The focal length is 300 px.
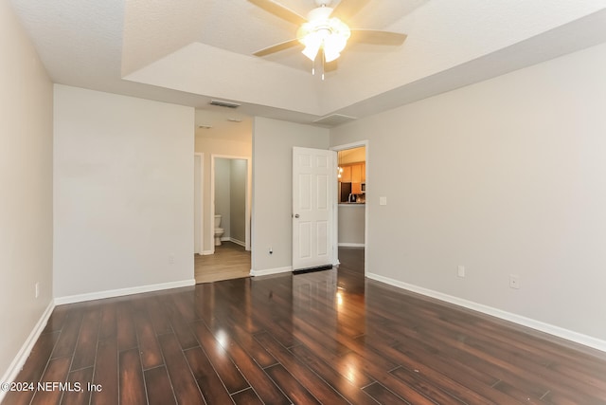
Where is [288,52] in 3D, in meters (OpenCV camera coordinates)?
(-0.17, -1.76, 3.50)

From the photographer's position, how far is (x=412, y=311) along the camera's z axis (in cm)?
327

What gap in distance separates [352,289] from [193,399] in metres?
2.60

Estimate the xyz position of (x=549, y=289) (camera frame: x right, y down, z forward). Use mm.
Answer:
(2304, 814, 2783)

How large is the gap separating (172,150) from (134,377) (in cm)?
286

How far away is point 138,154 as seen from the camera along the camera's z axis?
3846mm

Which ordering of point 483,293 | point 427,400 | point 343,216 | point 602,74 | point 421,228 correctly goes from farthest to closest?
point 343,216
point 421,228
point 483,293
point 602,74
point 427,400

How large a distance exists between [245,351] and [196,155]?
4.74m

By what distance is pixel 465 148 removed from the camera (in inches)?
135

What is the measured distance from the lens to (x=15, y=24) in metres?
2.10

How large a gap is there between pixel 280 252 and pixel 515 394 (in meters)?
3.56

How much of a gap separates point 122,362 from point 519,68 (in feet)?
14.3

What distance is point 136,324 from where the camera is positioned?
2.88 meters

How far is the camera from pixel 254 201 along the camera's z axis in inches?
187

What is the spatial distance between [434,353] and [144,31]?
3.58m

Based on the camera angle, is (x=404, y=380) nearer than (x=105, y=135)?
Yes

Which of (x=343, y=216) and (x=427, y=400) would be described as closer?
(x=427, y=400)

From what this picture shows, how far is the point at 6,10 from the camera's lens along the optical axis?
192 cm

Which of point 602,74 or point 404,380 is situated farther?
point 602,74

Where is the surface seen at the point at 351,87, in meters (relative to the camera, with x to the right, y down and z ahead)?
(0.65, -1.53, 3.97)

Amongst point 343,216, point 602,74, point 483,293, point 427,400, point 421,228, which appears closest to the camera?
point 427,400

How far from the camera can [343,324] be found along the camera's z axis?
2900mm

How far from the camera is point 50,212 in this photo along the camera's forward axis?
3266mm
